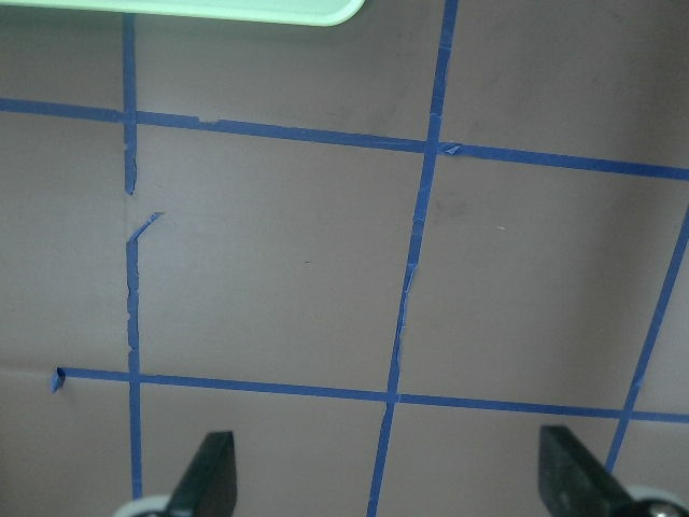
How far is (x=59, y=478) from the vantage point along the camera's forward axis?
502mm

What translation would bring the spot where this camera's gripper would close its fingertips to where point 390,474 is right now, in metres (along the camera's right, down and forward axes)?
(0.033, 0.161, 0.350)

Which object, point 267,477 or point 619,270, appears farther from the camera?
point 267,477

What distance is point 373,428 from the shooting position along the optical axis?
493 millimetres

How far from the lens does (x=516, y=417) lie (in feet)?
1.62

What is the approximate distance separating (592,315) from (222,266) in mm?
340

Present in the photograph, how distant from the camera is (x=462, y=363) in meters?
0.47

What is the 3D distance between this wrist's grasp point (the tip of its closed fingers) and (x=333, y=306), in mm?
292

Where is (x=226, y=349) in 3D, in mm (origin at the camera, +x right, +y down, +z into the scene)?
(-110, 82, 461)

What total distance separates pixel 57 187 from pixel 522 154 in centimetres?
38.5

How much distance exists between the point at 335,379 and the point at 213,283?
0.476 ft

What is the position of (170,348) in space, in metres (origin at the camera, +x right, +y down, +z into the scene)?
(-0.161, 0.081, 0.460)

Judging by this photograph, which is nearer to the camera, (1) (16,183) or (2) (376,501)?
(1) (16,183)

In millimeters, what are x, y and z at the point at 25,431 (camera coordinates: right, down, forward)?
(-312, 166, 483)

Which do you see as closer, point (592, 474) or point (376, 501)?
point (592, 474)

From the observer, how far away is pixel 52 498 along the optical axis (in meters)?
0.51

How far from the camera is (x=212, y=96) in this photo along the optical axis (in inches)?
15.44

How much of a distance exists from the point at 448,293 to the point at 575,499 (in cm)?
33.1

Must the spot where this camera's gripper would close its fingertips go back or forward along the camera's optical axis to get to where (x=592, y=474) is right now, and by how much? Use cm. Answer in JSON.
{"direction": "back", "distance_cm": 4.4}

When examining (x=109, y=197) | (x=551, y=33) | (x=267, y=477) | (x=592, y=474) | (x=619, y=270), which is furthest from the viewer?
(x=267, y=477)

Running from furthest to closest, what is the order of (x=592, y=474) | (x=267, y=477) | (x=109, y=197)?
(x=267, y=477) → (x=109, y=197) → (x=592, y=474)

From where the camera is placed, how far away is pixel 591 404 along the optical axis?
1.612 ft

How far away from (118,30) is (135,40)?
13mm

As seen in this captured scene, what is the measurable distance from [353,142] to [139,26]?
0.18m

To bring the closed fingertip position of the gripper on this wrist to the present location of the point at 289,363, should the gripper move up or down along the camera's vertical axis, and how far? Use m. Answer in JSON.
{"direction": "down", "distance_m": 0.039}

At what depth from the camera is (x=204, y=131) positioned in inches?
15.77

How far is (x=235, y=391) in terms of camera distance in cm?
47.5
